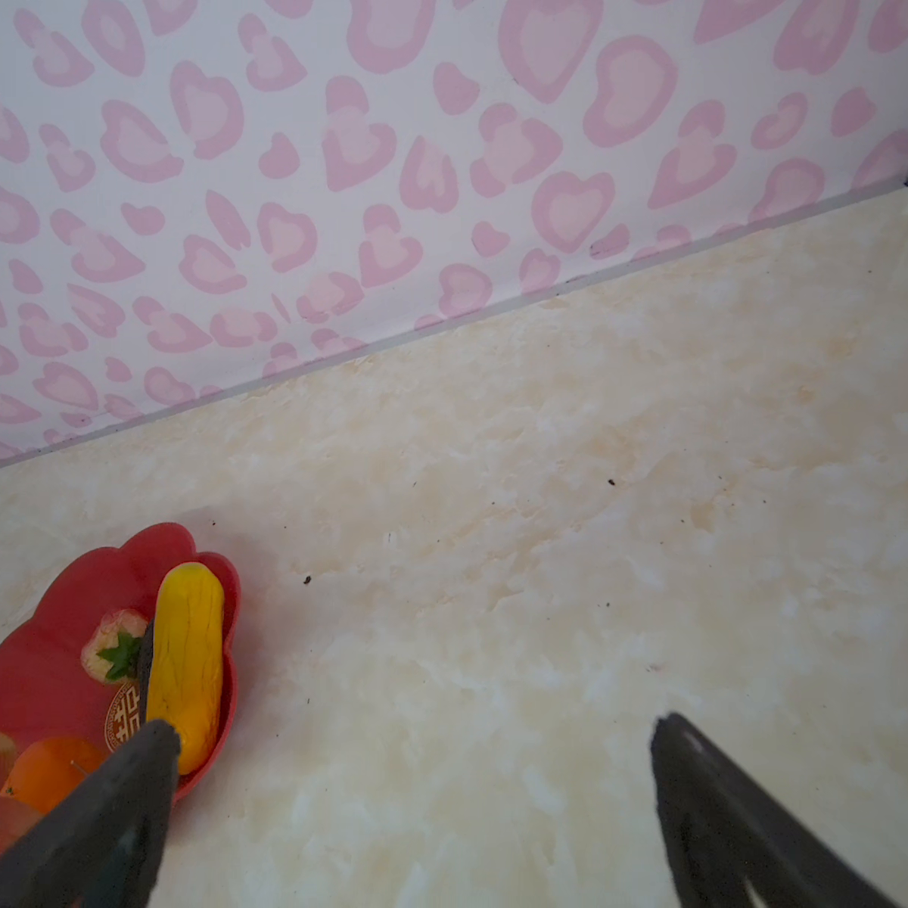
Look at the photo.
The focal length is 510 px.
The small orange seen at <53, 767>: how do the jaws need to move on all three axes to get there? left 8.5 inches, down 8.5 inches and forward 5.5 inches
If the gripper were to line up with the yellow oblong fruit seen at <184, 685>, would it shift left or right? left
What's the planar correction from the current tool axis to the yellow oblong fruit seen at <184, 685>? left 5.5 inches and down 7.0 inches
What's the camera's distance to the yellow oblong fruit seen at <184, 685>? 12.6 inches
